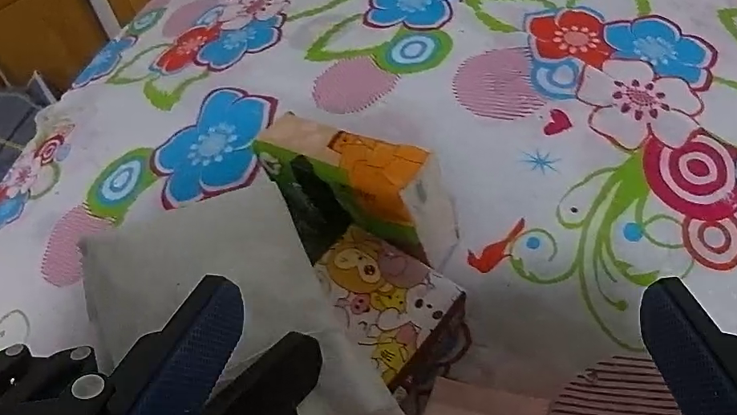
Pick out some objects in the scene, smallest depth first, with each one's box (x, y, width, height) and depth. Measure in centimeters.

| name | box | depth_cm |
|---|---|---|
| yellow cartoon box | [314, 226, 150, 164] | 15.6 |
| yellow cartoon box | [253, 113, 206, 155] | 16.8 |

